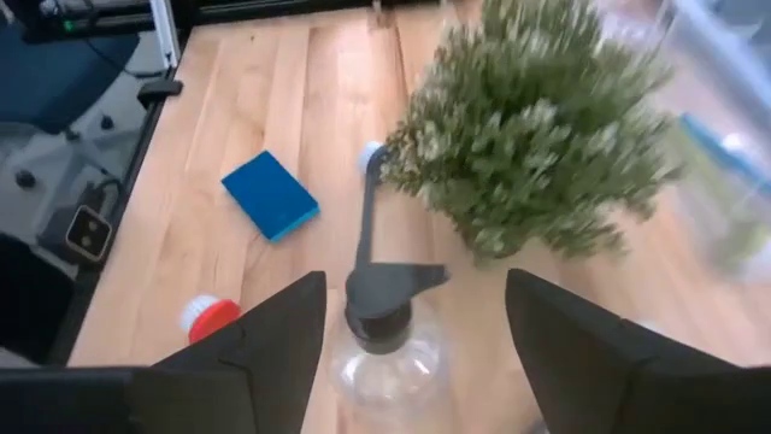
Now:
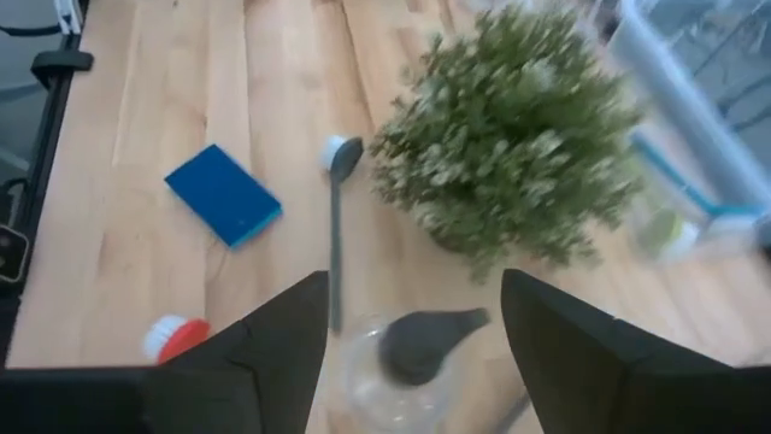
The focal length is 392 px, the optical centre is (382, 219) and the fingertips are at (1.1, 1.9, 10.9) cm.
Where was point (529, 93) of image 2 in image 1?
[523, 64]
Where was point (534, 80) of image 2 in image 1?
[527, 50]
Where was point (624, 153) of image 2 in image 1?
[642, 128]
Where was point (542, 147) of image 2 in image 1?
[535, 117]
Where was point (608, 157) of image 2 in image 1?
[610, 125]
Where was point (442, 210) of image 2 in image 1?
[440, 188]
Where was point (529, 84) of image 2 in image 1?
[522, 55]
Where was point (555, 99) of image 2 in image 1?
[555, 70]
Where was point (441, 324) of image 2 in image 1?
[396, 278]
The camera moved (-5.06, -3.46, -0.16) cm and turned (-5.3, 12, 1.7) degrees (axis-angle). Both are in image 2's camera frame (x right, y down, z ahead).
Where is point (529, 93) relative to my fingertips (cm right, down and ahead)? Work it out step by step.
In image 1: (523, 64)
Lens distortion: small
Corrected for the turn = (523, 64) rotated by (5.3, -12, -1.7) degrees = (434, 27)
Parallax in x = 434 − 529 = -95 px
Pixels from centre = 434 − 382 = 52 px
Depth = (focal length × move right − pixels from centre × move ahead) ÷ parallax = (392 × (-5.06) − 52 × (-0.16)) ÷ (-95) = (-1983.52 − (-8.32)) ÷ (-95) = -1975.2 ÷ (-95) = 20.8 cm
Right of the camera = (x − centre x) × depth ÷ focal length = (529 − 382) × 20.8 ÷ 392 = 7.8 cm
Down from the camera = (y − centre y) × depth ÷ focal length = (93 − 219) × 20.8 ÷ 392 = -6.7 cm
Offset = (right, down, depth) − fingertips = (7.8, -6.7, 20.8) − (1.1, 1.9, 10.9) = (6.7, -8.6, 9.9) cm
Would the fingertips close on that exact spot? no
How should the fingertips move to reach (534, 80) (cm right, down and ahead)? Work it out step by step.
In image 1: (527, 50)
Lens distortion: small
Corrected for the turn = (527, 50) rotated by (5.3, -12, -1.7) degrees = (438, 12)
Parallax in x = 438 − 534 = -96 px
Pixels from centre = 438 − 382 = 56 px
Depth = (focal length × move right − pixels from centre × move ahead) ÷ parallax = (392 × (-5.06) − 56 × (-0.16)) ÷ (-96) = (-1983.52 − (-8.96)) ÷ (-96) = -1974.56 ÷ (-96) = 20.6 cm
Right of the camera = (x − centre x) × depth ÷ focal length = (534 − 382) × 20.6 ÷ 392 = 8.0 cm
Down from the camera = (y − centre y) × depth ÷ focal length = (80 − 219) × 20.6 ÷ 392 = -7.3 cm
Offset = (right, down, depth) − fingertips = (8.0, -7.3, 20.6) − (1.1, 1.9, 10.9) = (6.9, -9.2, 9.7) cm
Would the fingertips close on that exact spot? no
